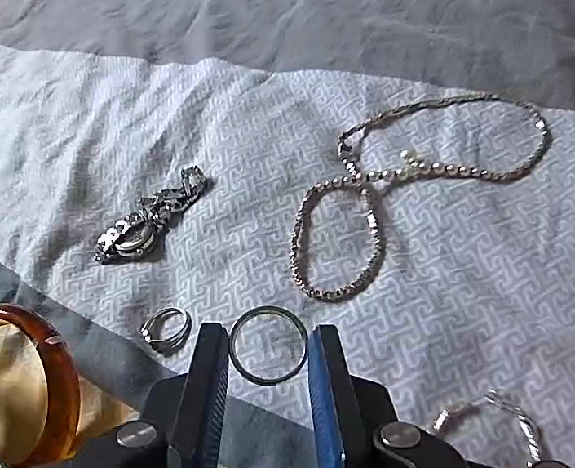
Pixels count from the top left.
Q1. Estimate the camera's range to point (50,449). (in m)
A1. It's about 0.161 metres away.

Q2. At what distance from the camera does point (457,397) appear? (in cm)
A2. Its depth is about 15.3 centimetres.

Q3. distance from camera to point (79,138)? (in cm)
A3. 29.2 centimetres from the camera.

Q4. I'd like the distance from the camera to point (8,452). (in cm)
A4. The depth is 17.1 centimetres.

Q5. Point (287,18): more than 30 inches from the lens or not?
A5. no

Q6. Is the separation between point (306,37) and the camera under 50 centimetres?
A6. yes

